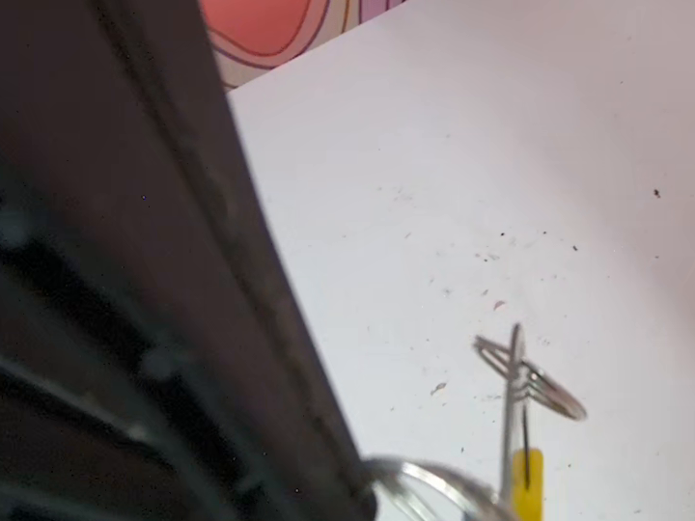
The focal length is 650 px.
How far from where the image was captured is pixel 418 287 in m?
0.432

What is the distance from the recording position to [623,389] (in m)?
0.356

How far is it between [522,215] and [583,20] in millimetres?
207

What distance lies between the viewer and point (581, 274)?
1.322 ft

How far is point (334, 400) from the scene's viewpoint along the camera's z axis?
7.2 centimetres

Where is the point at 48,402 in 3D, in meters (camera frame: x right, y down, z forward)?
(-0.030, 0.014, 0.077)

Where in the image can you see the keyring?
[558, 397]

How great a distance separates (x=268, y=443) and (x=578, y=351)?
1.146ft

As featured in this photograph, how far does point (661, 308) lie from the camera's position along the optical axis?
37.5 cm

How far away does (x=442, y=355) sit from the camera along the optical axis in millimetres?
401

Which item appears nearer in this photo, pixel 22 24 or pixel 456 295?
pixel 22 24

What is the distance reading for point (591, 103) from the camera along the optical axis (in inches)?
18.86

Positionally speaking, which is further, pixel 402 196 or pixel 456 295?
pixel 402 196

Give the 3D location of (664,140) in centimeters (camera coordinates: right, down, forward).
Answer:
(23.6, -8.4, 44.3)

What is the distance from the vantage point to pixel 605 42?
1.678 feet

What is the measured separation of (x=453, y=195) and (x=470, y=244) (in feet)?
0.145

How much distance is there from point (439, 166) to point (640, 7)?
236 mm
